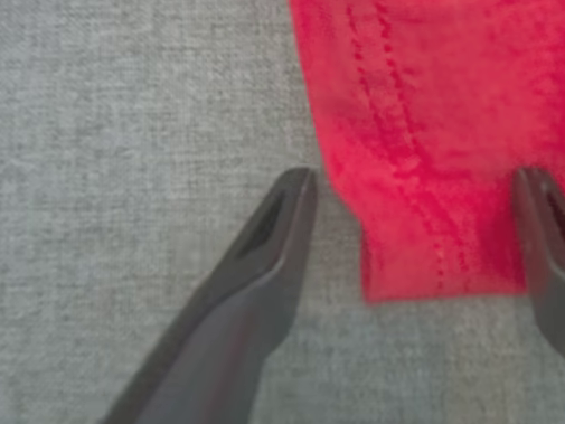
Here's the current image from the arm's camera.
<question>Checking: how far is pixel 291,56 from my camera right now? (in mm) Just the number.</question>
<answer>102</answer>
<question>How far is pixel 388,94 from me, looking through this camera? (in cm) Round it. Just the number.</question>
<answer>9</answer>
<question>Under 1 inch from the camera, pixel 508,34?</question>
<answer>no</answer>
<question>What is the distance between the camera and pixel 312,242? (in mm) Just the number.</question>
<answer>99</answer>
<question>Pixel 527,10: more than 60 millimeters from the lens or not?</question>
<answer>yes</answer>
